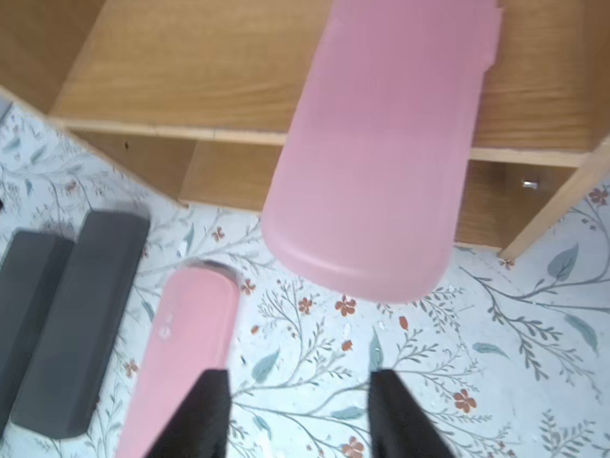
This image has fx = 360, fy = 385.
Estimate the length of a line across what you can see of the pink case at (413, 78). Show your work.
Physical size ≈ 7.2 cm
Edge pixels: (314, 56), (480, 93)
Size in pixels = sqrt((480 - 314)^2 + (93 - 56)^2) = 170 px
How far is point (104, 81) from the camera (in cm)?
24.0
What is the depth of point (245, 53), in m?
0.21
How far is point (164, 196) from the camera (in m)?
0.37
